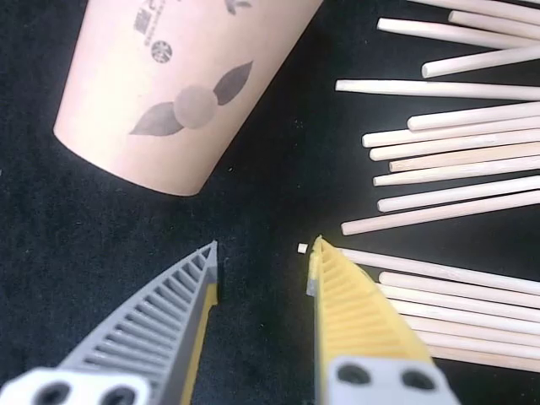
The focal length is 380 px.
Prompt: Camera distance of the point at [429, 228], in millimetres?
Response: Somewhere near 165 millimetres.

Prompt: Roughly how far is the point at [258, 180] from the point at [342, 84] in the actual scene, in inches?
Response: It comes to 2.1 inches.

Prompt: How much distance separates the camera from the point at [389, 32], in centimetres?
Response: 16.0 centimetres or so.

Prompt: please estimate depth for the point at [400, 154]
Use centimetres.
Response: Somewhere near 16.2 centimetres.

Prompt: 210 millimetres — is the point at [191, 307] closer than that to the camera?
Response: Yep.

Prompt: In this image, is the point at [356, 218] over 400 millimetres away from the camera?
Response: Nope.

